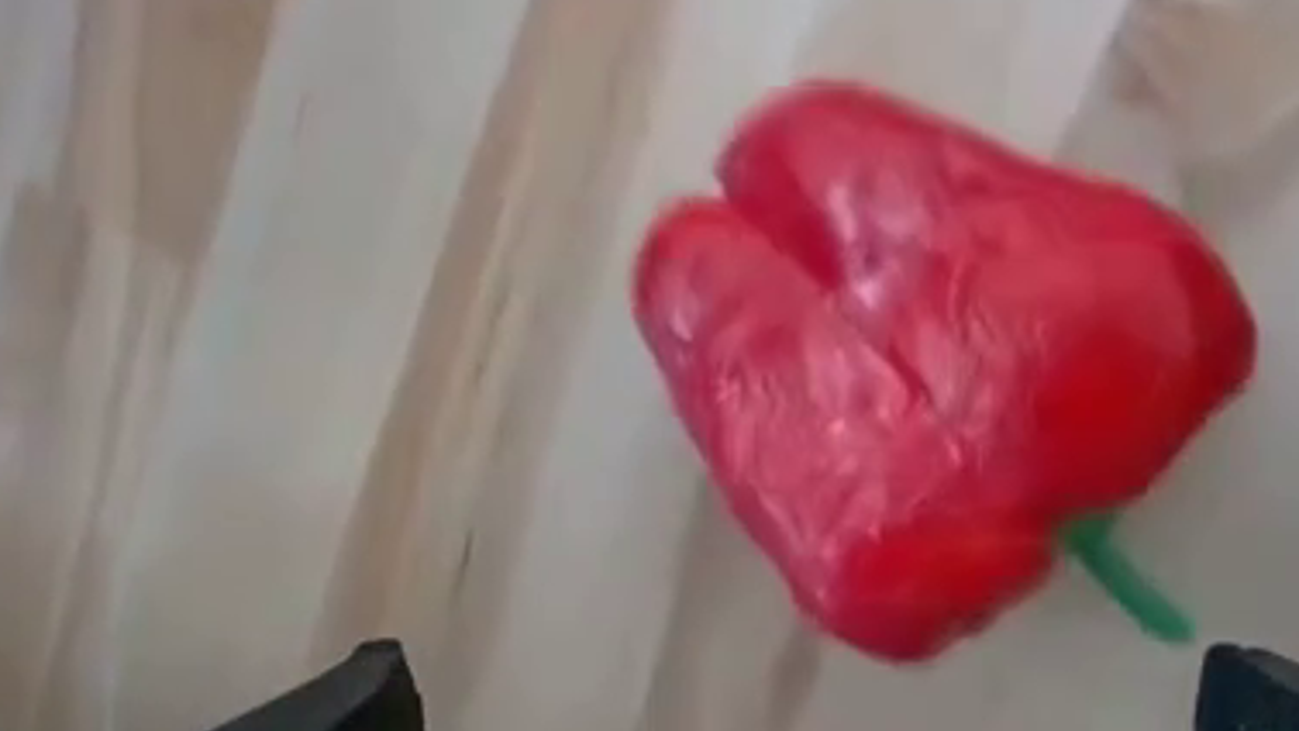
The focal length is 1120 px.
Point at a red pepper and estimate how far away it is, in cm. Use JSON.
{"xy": [949, 329], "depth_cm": 12.0}
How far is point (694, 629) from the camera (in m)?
0.202
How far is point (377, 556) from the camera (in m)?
0.214
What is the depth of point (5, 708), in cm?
24.0
